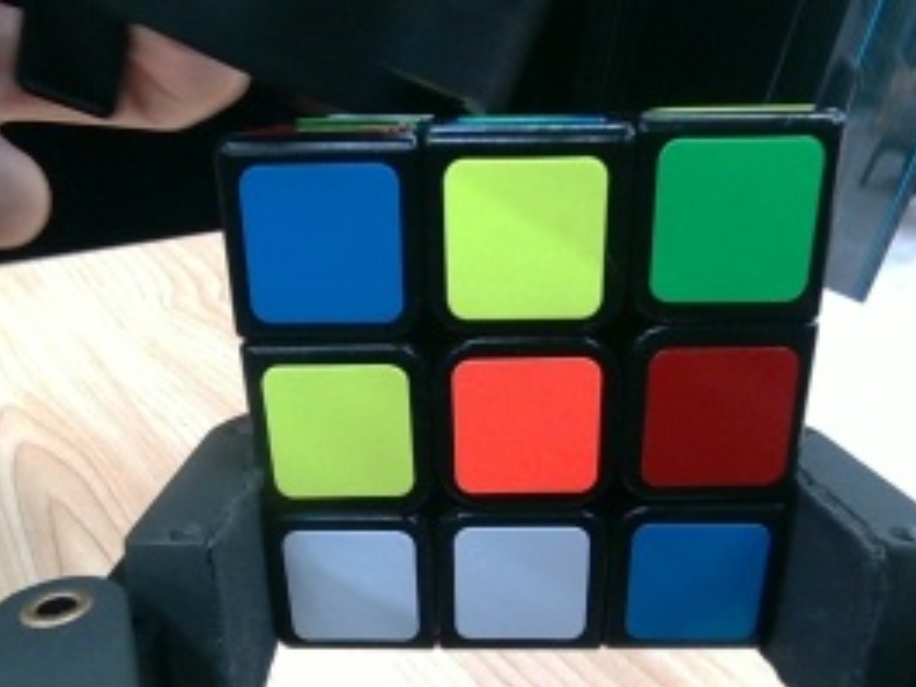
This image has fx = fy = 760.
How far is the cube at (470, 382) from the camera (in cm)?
7.8
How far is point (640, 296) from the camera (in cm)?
7.5
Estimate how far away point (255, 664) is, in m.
0.08
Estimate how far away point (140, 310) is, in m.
0.38
